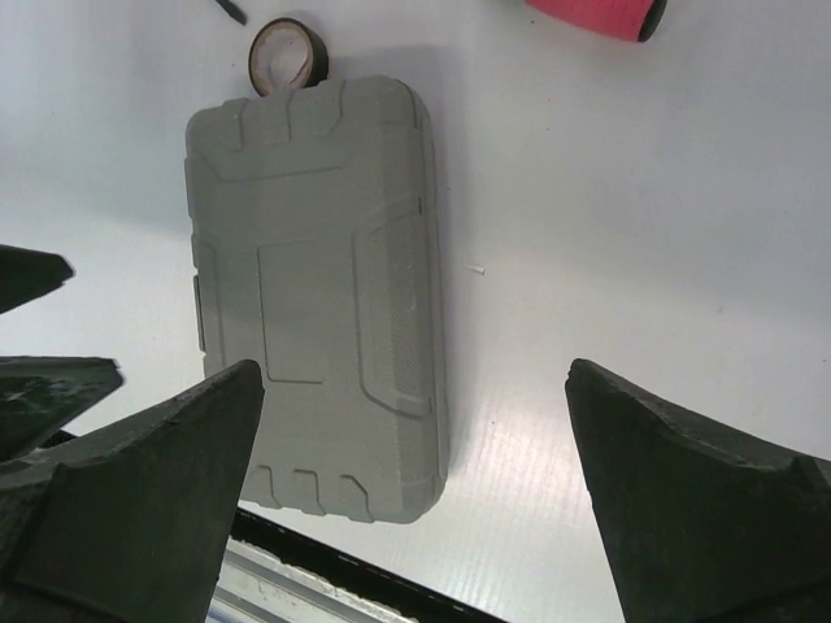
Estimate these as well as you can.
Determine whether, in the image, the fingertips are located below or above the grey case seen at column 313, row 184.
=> The fingertips appear below the grey case seen at column 313, row 184 in the image.
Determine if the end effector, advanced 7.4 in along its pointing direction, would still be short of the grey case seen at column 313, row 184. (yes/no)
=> no
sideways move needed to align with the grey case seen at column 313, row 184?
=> It comes to 1.7 in left.
